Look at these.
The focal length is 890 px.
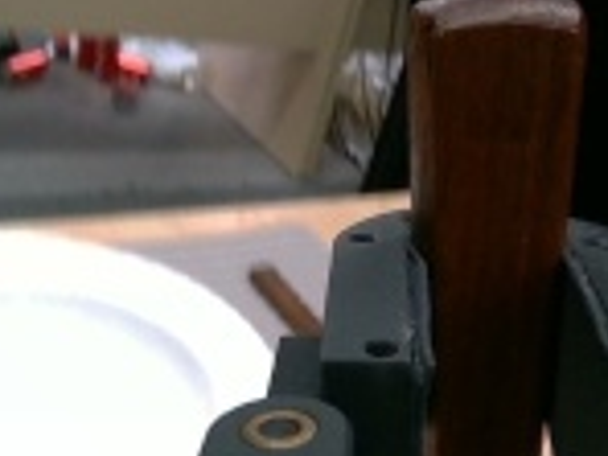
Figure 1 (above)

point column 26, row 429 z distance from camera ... 0.39 metres
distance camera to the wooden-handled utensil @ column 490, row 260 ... 0.09 metres
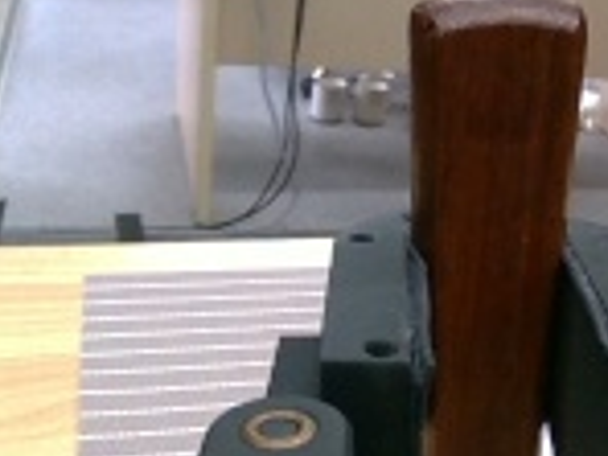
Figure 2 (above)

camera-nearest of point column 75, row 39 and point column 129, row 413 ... Point column 129, row 413
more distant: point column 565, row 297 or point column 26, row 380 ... Point column 26, row 380
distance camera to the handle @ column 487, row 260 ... 0.09 metres
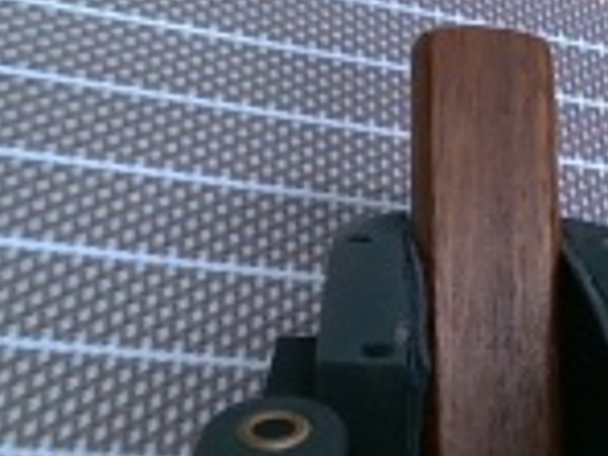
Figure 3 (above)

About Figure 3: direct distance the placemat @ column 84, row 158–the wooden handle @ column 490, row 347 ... 0.06 metres
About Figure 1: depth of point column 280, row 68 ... 2.22 metres
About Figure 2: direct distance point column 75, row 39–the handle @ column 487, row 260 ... 2.78 metres
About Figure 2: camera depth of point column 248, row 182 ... 1.99 metres
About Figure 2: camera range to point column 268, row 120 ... 2.29 metres
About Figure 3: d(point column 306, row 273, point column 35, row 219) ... 0.03 metres
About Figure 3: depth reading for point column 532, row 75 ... 0.09 metres
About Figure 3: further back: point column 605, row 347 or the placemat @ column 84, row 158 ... The placemat @ column 84, row 158
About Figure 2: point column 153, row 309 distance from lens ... 0.42 metres
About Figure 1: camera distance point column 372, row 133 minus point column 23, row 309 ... 1.93 metres
